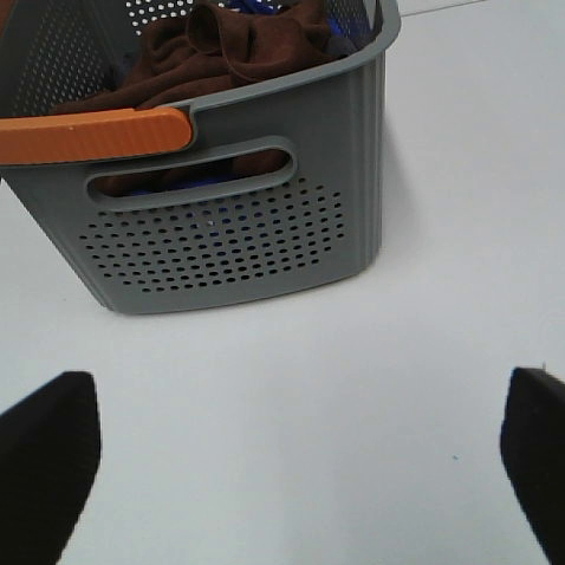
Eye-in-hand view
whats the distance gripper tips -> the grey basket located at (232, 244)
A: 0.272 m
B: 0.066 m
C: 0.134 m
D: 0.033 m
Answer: A
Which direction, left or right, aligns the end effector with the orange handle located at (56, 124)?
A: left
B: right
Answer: A
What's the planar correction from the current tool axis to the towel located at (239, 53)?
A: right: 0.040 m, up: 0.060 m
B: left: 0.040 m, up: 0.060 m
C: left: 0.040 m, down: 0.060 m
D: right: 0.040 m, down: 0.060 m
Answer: B
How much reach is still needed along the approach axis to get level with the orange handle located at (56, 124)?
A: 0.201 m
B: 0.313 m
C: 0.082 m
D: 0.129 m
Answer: A
